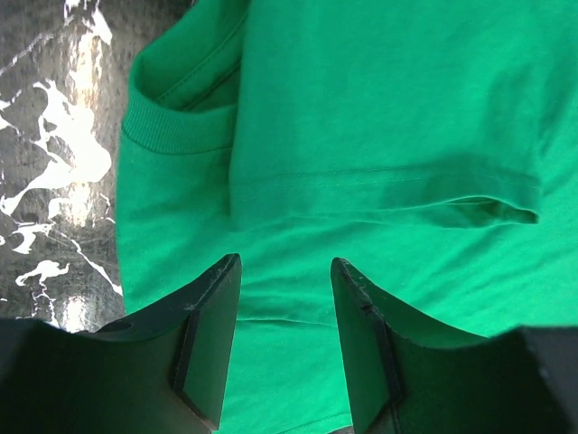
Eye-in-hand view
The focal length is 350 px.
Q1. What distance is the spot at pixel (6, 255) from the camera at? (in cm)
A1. 15.2

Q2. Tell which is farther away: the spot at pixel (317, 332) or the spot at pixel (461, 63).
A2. spot at pixel (317, 332)

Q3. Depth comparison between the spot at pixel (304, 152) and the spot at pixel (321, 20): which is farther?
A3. spot at pixel (304, 152)

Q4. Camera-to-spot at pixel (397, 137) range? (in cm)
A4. 16.4

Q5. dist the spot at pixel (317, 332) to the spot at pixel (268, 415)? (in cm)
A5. 8.8

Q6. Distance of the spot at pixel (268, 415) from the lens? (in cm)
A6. 26.0

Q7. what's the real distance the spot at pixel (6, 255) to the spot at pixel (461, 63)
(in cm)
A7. 21.5

